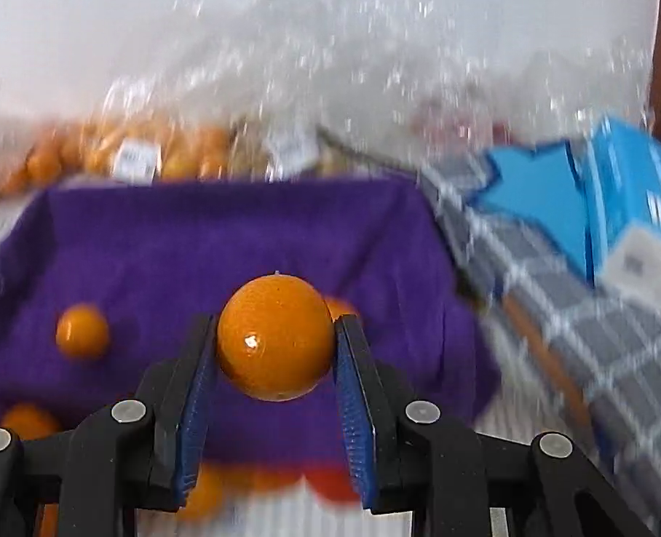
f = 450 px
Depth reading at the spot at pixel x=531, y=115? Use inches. 16.8 in.
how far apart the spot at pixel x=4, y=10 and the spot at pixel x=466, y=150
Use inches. 21.5 in.
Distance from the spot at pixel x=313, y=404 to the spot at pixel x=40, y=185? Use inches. 15.2 in.
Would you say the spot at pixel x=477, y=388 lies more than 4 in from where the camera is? Yes.
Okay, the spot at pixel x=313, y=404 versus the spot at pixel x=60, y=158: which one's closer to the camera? The spot at pixel x=313, y=404.
